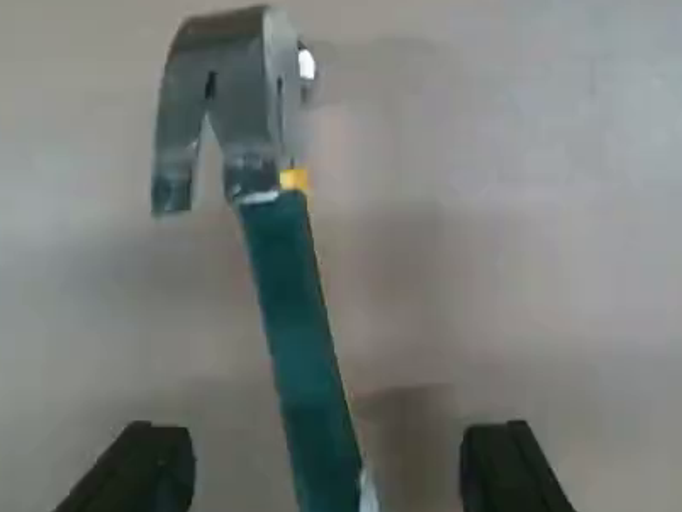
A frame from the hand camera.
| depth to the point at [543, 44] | 20.0 centimetres. |
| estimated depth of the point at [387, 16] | 20.5 centimetres. |
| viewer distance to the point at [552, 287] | 20.6 centimetres. |
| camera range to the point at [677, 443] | 20.6 centimetres. |
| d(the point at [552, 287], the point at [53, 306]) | 16.5 centimetres. |
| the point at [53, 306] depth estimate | 22.6 centimetres. |
